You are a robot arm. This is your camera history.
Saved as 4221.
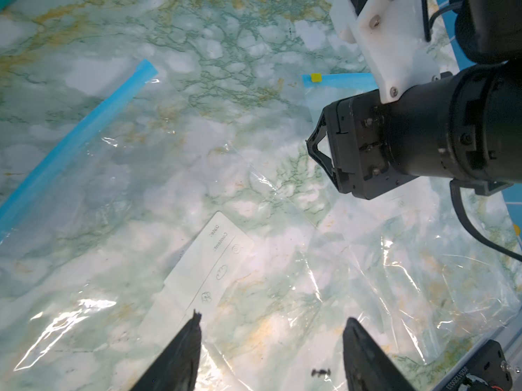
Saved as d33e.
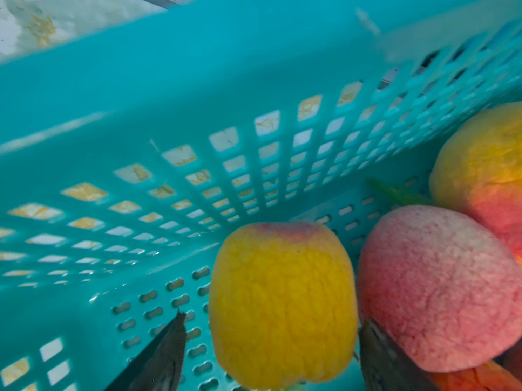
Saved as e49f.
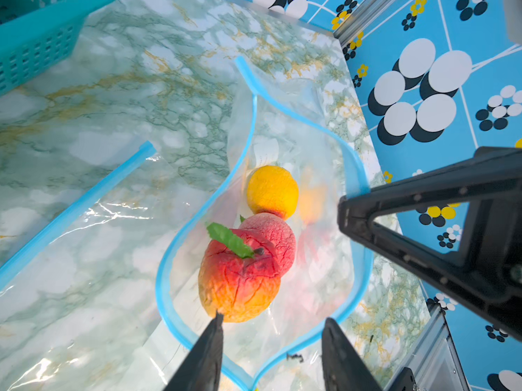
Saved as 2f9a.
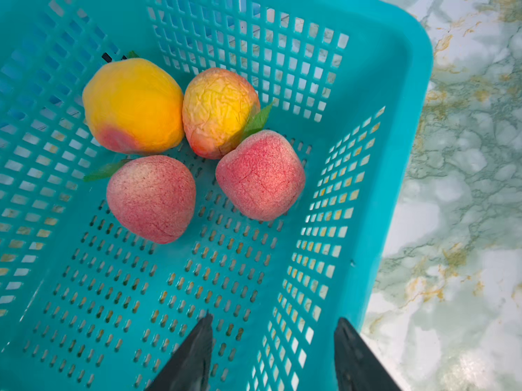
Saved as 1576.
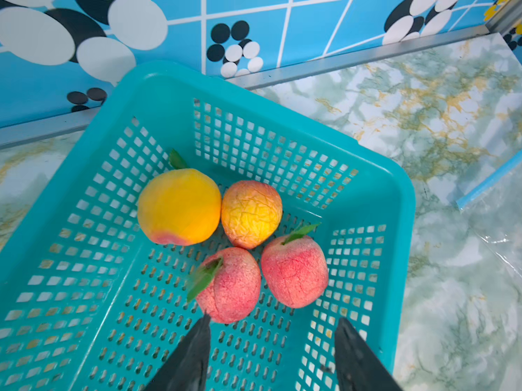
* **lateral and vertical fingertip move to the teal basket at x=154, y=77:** left by 3.9 inches, up by 3.3 inches
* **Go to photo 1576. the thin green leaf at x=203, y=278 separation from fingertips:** 4.8 inches
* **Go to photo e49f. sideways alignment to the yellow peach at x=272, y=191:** right by 0.2 inches
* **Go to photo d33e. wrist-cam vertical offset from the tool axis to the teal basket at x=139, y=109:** up by 3.2 inches
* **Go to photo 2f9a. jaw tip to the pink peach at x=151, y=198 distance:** 5.0 inches
